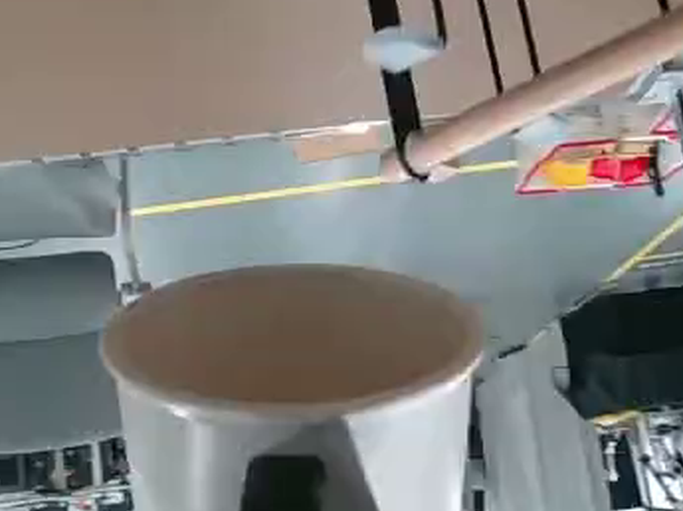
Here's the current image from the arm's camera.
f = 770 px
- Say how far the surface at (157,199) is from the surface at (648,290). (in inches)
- 129.7 in
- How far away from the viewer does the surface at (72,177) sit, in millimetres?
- 1481 mm
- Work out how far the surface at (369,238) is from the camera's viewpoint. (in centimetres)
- 345.3 cm
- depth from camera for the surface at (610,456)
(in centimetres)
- 565.8 cm
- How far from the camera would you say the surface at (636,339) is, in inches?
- 182.8 in
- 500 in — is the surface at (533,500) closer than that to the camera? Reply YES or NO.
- YES
